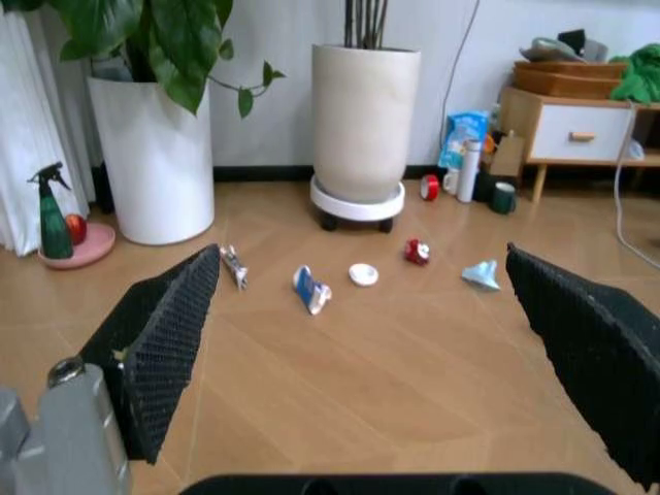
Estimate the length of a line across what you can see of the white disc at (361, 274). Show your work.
Actual size: about 9.6 cm
Edges: (349, 274), (378, 274)
Size in the image = 378 - 349 = 29 px
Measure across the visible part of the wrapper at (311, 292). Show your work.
Actual size: about 12.2 cm
Edges: (293, 275), (324, 305)
Size in the image = sqrt((324 - 293)^2 + (305 - 275)^2) = 43 px
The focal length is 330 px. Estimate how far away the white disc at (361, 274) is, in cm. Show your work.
Distance from the camera = focal length * actual size / size in the image = 330 * 9.6 / 29 = 109.2 cm
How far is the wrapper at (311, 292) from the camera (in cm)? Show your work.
Distance from the camera = focal length * actual size / size in the image = 330 * 12.2 / 43 = 93.6 cm
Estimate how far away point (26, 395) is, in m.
0.69
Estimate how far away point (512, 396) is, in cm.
78.0
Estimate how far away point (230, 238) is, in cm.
121.1
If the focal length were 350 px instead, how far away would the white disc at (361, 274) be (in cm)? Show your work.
Distance from the camera = focal length * actual size / size in the image = 350 * 9.6 / 29 = 115.9 cm
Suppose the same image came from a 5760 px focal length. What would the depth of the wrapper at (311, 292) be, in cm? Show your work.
Distance from the camera = focal length * actual size / size in the image = 5760 * 12.2 / 43 = 1634.2 cm
